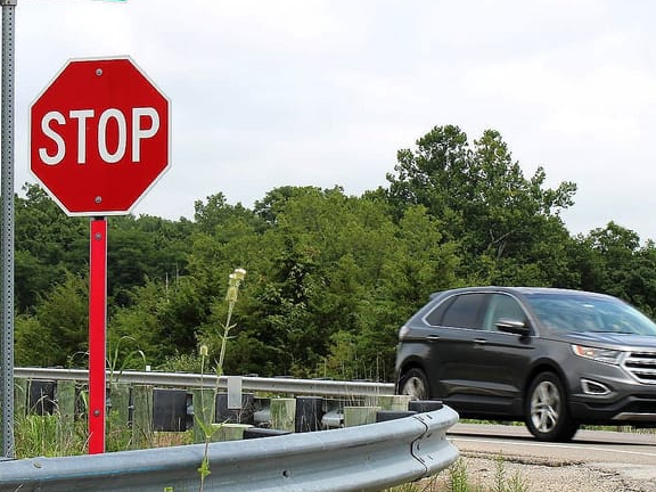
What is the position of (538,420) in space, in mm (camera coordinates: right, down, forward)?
(2412, 2007, 16924)

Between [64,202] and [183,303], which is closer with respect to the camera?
[64,202]

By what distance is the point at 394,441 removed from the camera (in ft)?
26.5

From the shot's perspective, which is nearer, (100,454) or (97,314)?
(100,454)

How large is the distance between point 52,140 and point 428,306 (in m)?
11.1

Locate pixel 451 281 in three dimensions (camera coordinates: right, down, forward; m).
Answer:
(4.18, 1.21, 49.93)

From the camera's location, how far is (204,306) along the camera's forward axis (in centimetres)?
5366

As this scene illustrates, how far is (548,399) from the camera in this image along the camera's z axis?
662 inches

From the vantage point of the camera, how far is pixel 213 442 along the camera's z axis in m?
7.03

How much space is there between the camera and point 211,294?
53.7 m

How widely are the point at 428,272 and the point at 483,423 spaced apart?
23.5 metres

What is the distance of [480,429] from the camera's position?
67.6ft

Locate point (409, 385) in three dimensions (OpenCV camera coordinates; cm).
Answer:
(103, 176, 1860)

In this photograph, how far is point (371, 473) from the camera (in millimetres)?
7734

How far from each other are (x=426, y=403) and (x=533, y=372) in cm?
761

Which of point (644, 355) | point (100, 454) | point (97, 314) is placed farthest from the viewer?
point (644, 355)

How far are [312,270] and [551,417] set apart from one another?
33.0m

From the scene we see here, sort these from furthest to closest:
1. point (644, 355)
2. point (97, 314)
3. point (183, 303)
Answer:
point (183, 303), point (644, 355), point (97, 314)

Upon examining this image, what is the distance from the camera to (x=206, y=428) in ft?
22.8

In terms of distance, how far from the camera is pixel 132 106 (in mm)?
7820

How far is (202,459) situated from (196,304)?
157 ft

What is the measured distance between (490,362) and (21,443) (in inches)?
263

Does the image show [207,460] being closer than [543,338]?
Yes
